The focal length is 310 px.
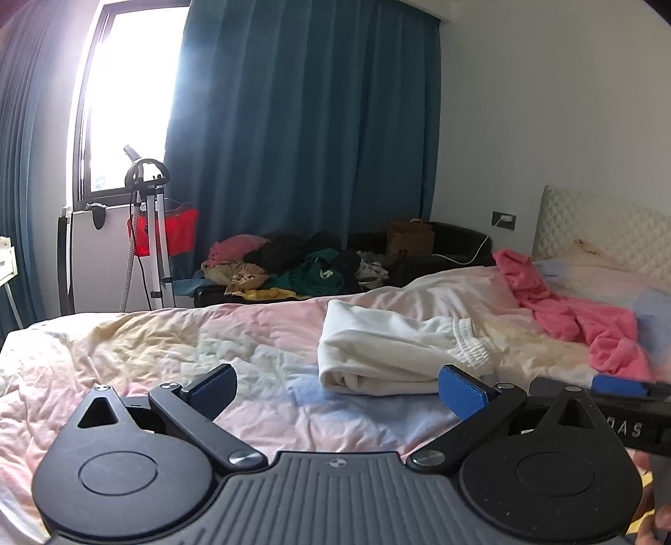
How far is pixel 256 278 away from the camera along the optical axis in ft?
4.648

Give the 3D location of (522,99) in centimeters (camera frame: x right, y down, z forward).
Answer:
(108.7, -114.7, 139.2)

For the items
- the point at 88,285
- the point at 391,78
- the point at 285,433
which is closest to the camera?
the point at 285,433

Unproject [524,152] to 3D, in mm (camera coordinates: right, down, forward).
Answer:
(1078, -820, 1493)

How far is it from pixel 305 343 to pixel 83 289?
1683 millimetres

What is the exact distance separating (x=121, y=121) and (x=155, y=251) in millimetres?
1029

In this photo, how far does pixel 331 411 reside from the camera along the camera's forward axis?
0.515 metres

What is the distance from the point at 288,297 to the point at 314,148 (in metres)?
0.945

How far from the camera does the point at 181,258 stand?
1548 mm

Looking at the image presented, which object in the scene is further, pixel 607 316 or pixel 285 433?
pixel 607 316

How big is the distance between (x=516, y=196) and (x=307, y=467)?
6.479 feet

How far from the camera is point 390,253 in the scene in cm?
192.6

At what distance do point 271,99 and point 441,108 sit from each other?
125.0 centimetres

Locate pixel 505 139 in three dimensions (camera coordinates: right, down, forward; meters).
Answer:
(1.016, -0.939, 1.585)

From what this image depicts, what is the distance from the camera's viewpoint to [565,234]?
117.1cm

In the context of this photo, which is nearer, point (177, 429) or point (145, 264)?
point (177, 429)

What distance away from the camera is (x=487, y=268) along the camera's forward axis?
1.066 m

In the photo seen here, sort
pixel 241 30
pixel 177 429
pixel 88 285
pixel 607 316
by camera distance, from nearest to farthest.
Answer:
pixel 177 429 → pixel 607 316 → pixel 241 30 → pixel 88 285

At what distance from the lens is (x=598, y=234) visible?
3.356ft

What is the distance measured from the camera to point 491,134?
5.457ft

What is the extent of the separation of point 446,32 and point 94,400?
2.734 m

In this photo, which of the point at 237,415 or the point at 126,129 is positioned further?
the point at 126,129

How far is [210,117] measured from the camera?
1429mm
